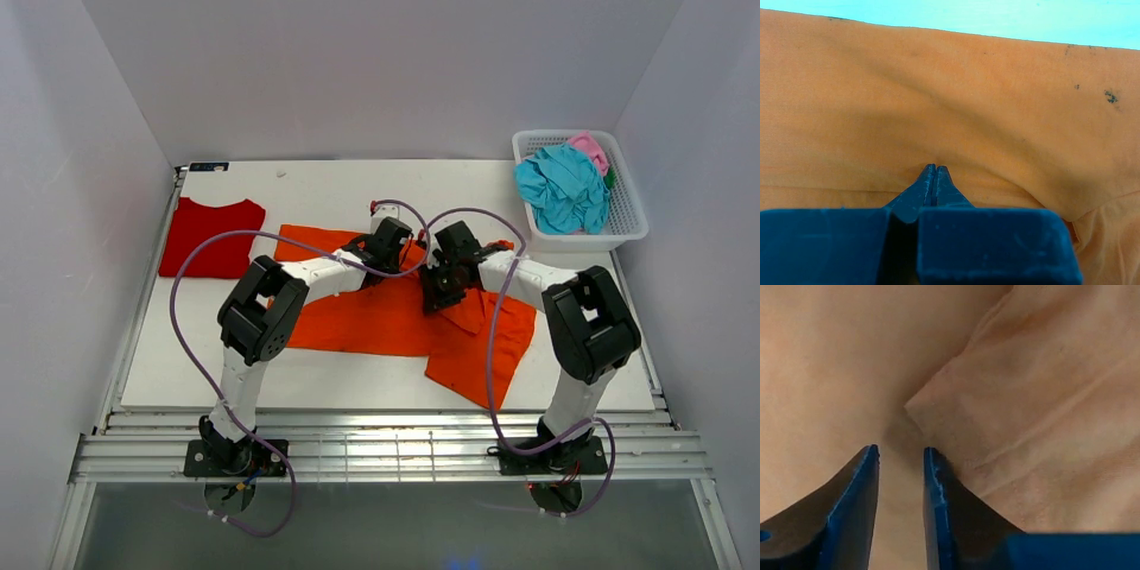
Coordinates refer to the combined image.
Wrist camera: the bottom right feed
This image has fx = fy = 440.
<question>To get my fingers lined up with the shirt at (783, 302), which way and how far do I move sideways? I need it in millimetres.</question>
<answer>Left by 40 millimetres.</answer>
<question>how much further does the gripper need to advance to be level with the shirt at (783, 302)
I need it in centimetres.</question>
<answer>4.1 centimetres.</answer>
